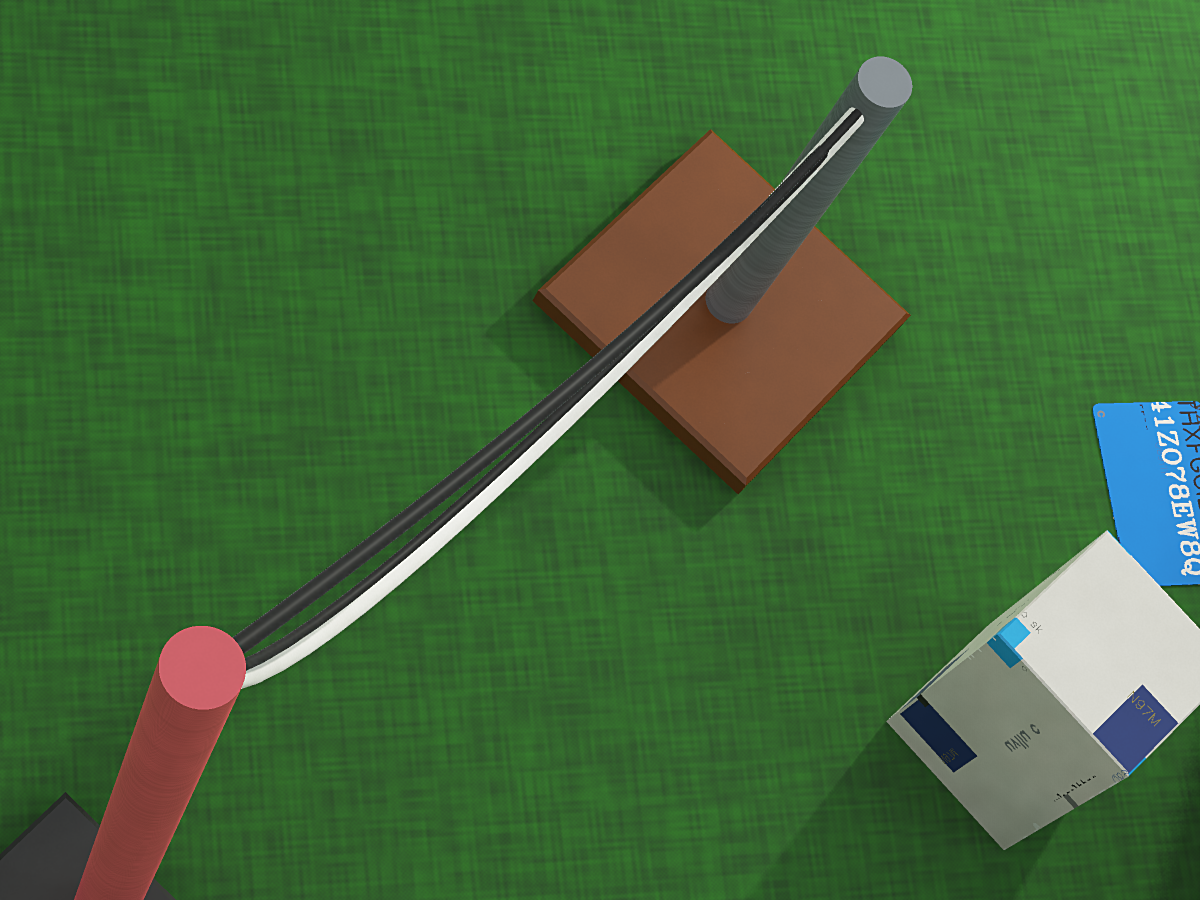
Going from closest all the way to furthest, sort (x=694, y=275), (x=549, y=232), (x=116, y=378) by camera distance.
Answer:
1. (x=694, y=275)
2. (x=116, y=378)
3. (x=549, y=232)

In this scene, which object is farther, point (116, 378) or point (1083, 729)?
point (116, 378)

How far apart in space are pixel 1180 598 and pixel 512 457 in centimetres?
38.5

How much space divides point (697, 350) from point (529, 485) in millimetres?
94

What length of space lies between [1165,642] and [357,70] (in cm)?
42.6

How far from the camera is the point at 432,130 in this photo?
1.19m

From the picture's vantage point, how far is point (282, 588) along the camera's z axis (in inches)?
43.36

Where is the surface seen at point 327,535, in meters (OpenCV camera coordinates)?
(-0.110, 0.035, 1.114)

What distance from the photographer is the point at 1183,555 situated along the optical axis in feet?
3.97

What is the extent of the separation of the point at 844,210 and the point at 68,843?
448mm

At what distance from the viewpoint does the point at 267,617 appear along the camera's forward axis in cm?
76.3

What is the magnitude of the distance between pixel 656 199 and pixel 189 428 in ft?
0.75

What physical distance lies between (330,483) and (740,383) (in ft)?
0.59

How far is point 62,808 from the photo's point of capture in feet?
3.39

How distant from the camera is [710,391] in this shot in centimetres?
116.4

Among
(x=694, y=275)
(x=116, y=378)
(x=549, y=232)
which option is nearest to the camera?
(x=694, y=275)

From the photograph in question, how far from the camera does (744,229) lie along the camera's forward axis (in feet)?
3.28

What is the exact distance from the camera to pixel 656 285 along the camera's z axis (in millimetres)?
1176

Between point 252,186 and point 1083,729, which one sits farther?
point 252,186

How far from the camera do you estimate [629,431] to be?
116.4cm

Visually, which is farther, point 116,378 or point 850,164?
point 116,378

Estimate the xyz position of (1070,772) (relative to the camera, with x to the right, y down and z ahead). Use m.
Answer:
(0.181, 0.124, 1.057)

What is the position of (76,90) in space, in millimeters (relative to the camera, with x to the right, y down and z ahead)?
(-221, -151, 1158)
